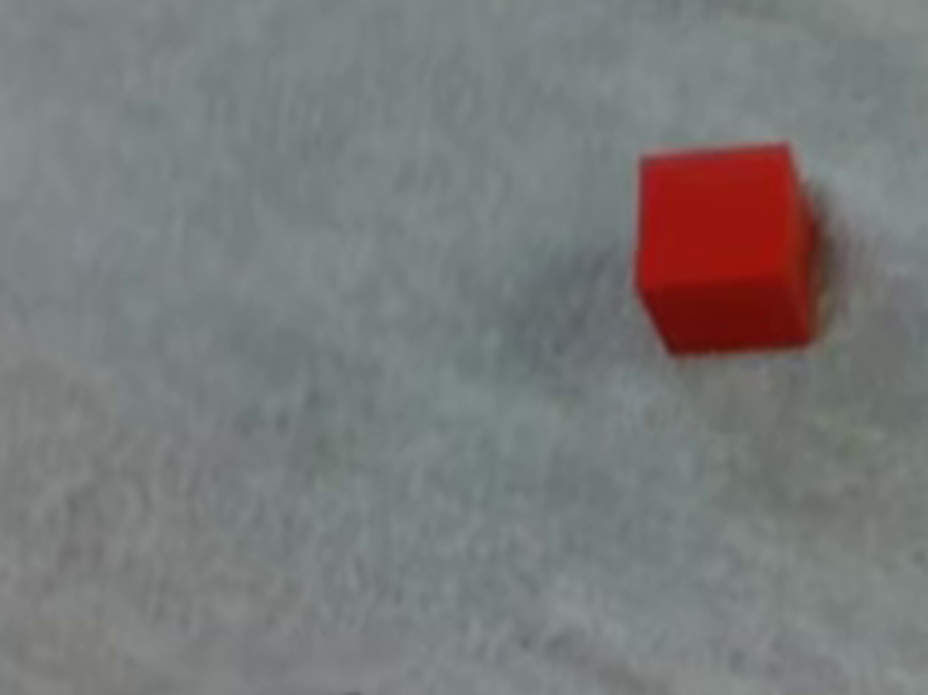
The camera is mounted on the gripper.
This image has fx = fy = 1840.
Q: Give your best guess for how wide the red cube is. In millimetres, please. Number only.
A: 46
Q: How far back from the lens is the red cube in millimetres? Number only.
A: 460
